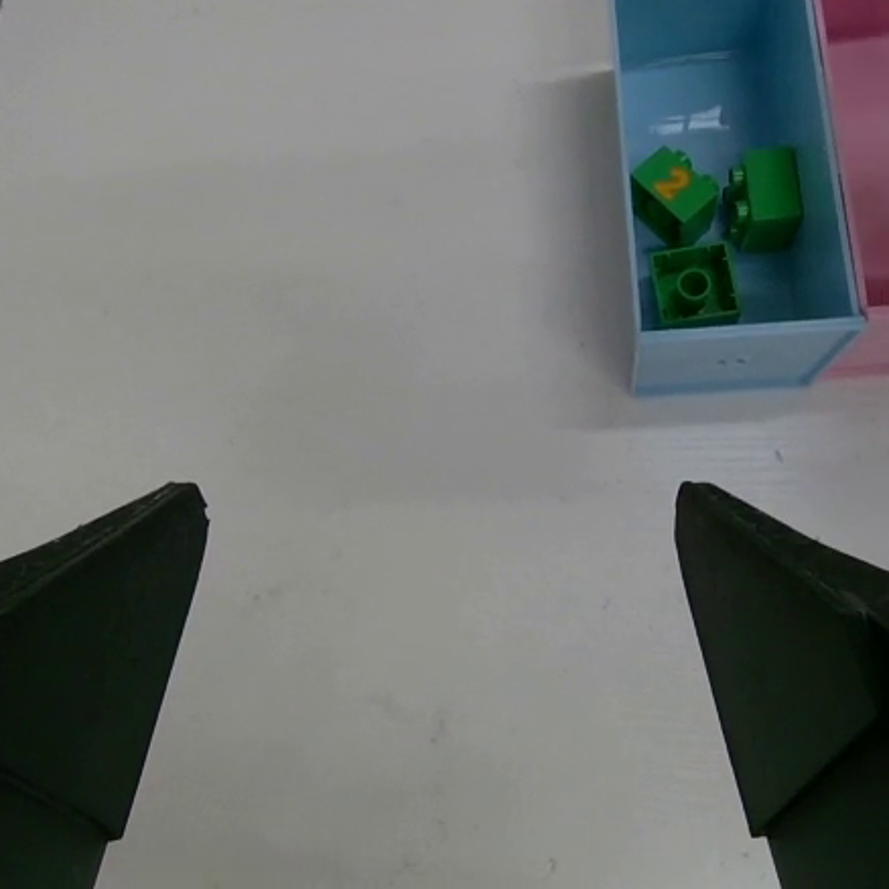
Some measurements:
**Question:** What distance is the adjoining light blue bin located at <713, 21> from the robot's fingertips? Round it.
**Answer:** About 30 cm from the adjoining light blue bin.

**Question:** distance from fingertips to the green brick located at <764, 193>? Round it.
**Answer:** Something like 23 cm.

